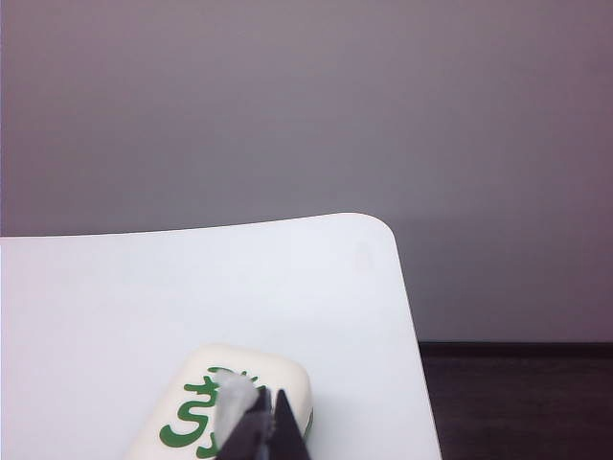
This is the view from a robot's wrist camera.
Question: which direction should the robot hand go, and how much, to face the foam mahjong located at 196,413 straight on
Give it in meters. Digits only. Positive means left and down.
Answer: [0.06, 0.13]

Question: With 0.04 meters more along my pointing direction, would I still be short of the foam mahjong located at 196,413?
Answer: Yes.

